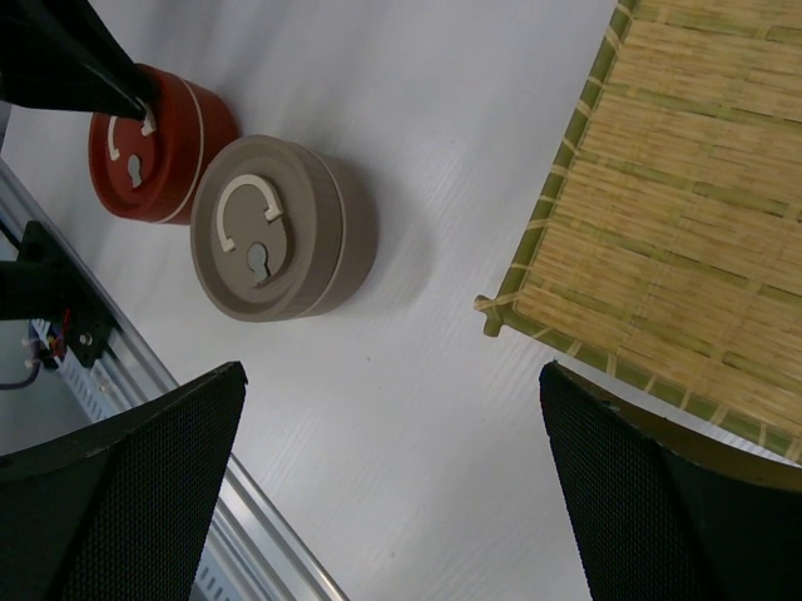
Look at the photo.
Q: Someone sees this photo reflected in a mirror. Which half, left or right, should they look at to find the red container at [168, 155]?
a. left
b. right
A: b
Q: If the left and right halves of the photo were swapped, would the red container at [168, 155] end up in the right half?
a. yes
b. no
A: a
